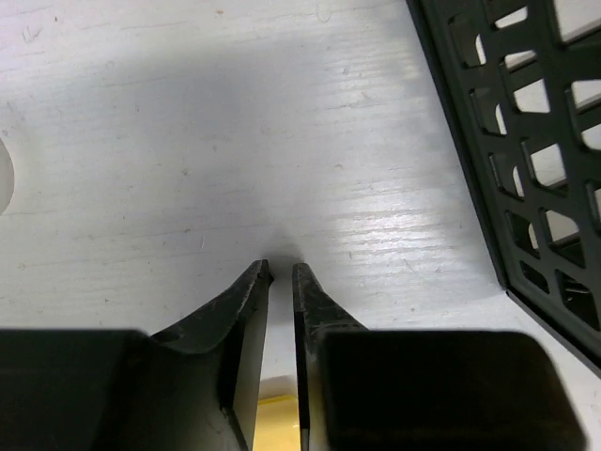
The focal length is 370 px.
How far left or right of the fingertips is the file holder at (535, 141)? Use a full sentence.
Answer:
To be in line with the file holder at (535, 141), the fingertips should slide 64 millimetres right.
